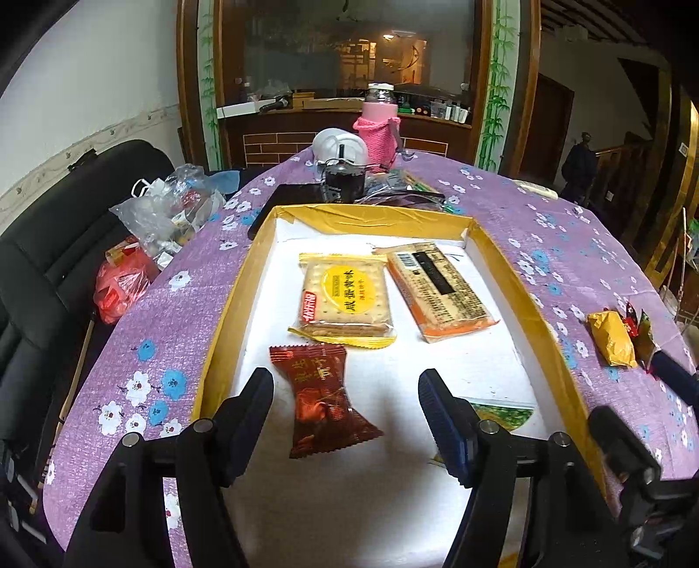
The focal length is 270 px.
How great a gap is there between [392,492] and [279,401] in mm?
91

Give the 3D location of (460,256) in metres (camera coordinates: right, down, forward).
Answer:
(0.134, -0.052, 0.288)

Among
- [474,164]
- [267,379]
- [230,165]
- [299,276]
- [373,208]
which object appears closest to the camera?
[267,379]

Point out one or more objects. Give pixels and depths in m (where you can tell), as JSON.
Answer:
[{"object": "yellow snack bag", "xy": [612, 339]}, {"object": "dark red candy", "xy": [326, 398], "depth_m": 0.136}, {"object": "yellow-rimmed white tray", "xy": [232, 306], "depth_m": 0.171}, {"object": "orange-edged biscuit pack", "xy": [441, 289], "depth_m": 0.217}, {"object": "black sofa", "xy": [53, 245]}, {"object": "yellow cracker pack", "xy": [345, 297], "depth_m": 0.206}]

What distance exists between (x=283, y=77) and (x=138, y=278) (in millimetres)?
1194

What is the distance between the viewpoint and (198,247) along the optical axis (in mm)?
276

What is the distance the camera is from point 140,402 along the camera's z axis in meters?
0.145

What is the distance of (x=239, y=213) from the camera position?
32.6cm

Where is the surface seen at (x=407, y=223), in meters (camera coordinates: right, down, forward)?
(0.070, -0.087, 0.284)

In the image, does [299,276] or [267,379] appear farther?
[299,276]

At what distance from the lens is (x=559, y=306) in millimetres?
239

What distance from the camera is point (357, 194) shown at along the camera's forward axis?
1.148 feet

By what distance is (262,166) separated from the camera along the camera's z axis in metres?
1.181

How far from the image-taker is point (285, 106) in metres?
1.059

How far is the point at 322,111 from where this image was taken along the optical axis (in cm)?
95.1

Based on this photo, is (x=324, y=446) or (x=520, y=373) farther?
(x=520, y=373)

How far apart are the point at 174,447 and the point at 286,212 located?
250 mm

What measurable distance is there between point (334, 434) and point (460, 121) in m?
1.278
